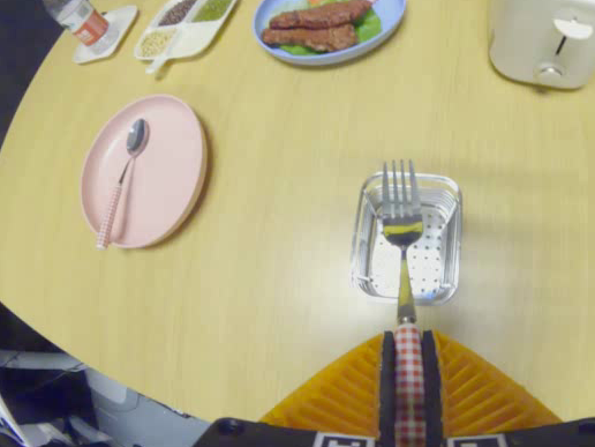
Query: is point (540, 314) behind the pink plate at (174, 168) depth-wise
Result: No
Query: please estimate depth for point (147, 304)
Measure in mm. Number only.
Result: 408
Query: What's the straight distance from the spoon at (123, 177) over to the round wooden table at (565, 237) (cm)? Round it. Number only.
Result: 53
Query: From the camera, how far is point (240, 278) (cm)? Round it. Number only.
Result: 39
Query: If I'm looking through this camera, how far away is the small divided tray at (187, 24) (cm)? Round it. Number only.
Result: 49
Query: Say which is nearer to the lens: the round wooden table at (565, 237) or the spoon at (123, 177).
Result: round wooden table
